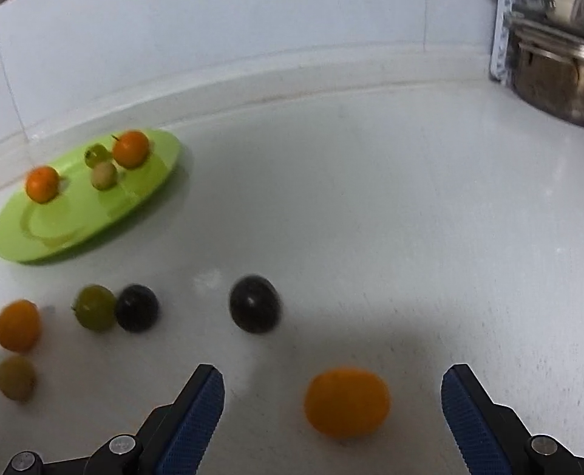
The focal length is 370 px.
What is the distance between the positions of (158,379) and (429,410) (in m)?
0.14

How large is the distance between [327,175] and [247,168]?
76 millimetres

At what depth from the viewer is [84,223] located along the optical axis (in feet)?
0.97

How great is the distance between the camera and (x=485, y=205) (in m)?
0.26

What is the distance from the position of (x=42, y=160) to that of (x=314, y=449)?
0.49 meters

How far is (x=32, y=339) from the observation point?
7.72 inches

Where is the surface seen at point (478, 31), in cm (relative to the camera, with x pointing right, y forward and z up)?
(28.6, 48.0, 33.9)

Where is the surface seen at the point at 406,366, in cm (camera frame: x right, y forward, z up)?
(5.6, 17.0, -6.3)

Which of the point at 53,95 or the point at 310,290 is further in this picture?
the point at 53,95

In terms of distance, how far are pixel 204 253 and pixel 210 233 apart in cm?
2.1

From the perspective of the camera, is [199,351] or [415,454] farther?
[199,351]

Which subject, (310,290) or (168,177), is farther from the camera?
(168,177)

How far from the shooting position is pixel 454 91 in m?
0.48

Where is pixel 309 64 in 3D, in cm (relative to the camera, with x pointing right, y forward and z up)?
(1.9, 46.0, 23.1)

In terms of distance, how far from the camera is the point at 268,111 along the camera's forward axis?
44.6cm

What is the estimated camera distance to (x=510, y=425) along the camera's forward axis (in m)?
0.07

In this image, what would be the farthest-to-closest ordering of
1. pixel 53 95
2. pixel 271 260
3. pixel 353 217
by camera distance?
pixel 53 95 → pixel 353 217 → pixel 271 260

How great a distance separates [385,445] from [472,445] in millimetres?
76

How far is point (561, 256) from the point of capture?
21.3 centimetres

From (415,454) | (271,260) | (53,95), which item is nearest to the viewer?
(415,454)

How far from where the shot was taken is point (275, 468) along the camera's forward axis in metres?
0.14

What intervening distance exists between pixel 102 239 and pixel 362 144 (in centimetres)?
25.2

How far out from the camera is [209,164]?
35.3 cm
